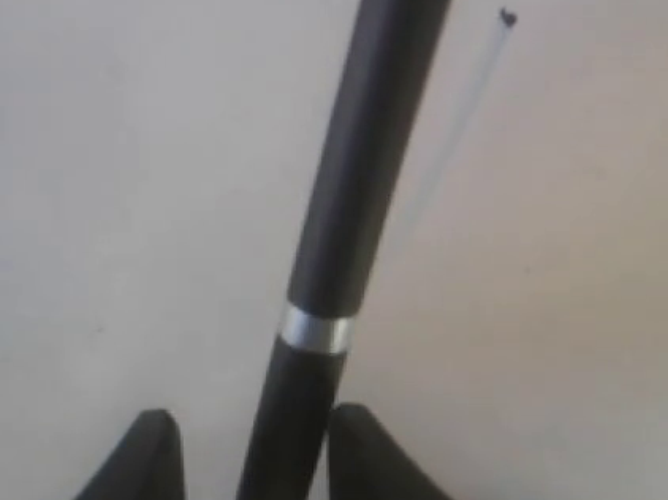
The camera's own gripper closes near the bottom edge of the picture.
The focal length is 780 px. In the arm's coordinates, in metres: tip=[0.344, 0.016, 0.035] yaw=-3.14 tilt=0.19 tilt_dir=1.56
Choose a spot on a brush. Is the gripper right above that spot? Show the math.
Brush: at (368, 122)
Spot straight below the gripper: (246, 353)
Error right in the picture ~ 0.017 m
Error up in the picture ~ 0.048 m
Picture right, in the arm's axes = (cos(yaw), sin(yaw)) = (cos(-3.14), sin(-3.14)) = (-1.000, -0.002)
Picture up, in the arm's axes = (-sin(yaw), cos(yaw)) = (0.002, -1.000)
Move = error right * picture right + error up * picture up = 0.017 * (-1.000, -0.002) + 0.048 * (0.002, -1.000) = (-0.017, -0.048) m
Target = tip + move = (0.344, 0.016) + (-0.017, -0.048) = (0.327, -0.032) m
Distance to move = sqrt((-0.017)**2 + (-0.048)**2) = 0.051 m
Lined up (within 0.02 m)? 0.051 >= 0.02, so no
